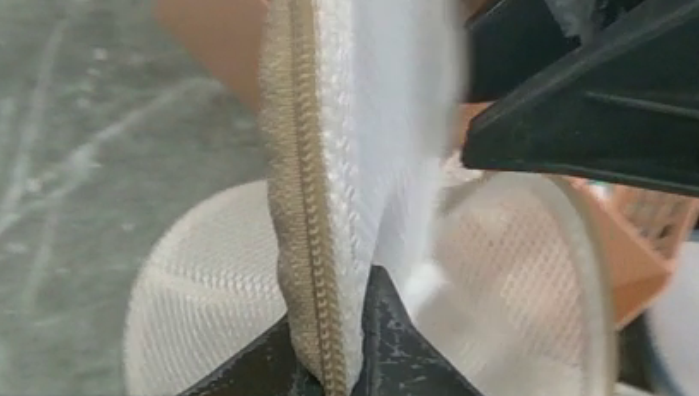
At what distance from the camera does pixel [394, 355] appear? Reply in plain English.
Depth: 9.5 centimetres.
Looking at this photo, is pixel [495, 81] farther from the camera than pixel [7, 119]? Answer yes or no.
no
Depth comparison between pixel [485, 237] and pixel [501, 122]: which is farther? Reply in plain English.
Pixel [485, 237] is farther.
Determine whether pixel [641, 91] is positioned farther from the camera than pixel [650, 348]. Answer yes or no.
no
